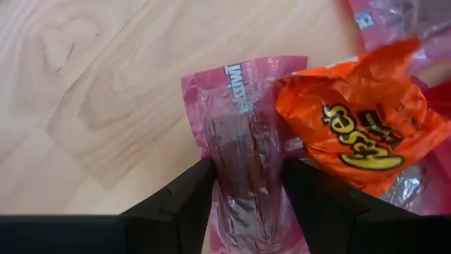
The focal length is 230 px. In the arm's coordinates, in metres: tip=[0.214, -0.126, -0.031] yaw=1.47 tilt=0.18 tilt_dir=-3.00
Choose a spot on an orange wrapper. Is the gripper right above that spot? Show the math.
Orange wrapper: pixel (359, 127)
Spot straight below the gripper: (248, 169)
Offset right in the image ≈ 0.035 m
Offset up in the image ≈ 0.026 m
Image right, in the arm's axes = (cos(yaw), sin(yaw)) = (cos(1.47), sin(1.47)) = (0.101, 0.995)
Image up, in the arm's axes = (-sin(yaw), cos(yaw)) = (-0.995, 0.101)
Move = offset right * image right + offset up * image up = 0.035 * (0.101, 0.995) + 0.026 * (-0.995, 0.101) = (-0.022, 0.037) m
Target = tip + move = (0.214, -0.126) + (-0.022, 0.037) = (0.192, -0.089) m
Distance to move = sqrt((-0.022)^2 + 0.037^2) = 0.043 m
Lined up (within 0.02 m)? 0.043 >= 0.02, so no
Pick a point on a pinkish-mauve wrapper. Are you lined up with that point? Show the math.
Pinkish-mauve wrapper: pixel (243, 120)
Spot straight below the gripper: (248, 169)
Offset right in the image ≈ -0.003 m
Offset up in the image ≈ 0.026 m
Image right, in the arm's axes = (cos(yaw), sin(yaw)) = (cos(1.47), sin(1.47)) = (0.101, 0.995)
Image up, in the arm's axes = (-sin(yaw), cos(yaw)) = (-0.995, 0.101)
Move = offset right * image right + offset up * image up = -0.003 * (0.101, 0.995) + 0.026 * (-0.995, 0.101) = (-0.026, 0.000) m
Target = tip + move = (0.214, -0.126) + (-0.026, 0.000) = (0.188, -0.126) m
Distance to move = sqrt((-0.026)^2 + 0.000^2) = 0.026 m
Lined up (within 0.02 m)? 0.026 >= 0.02, so no
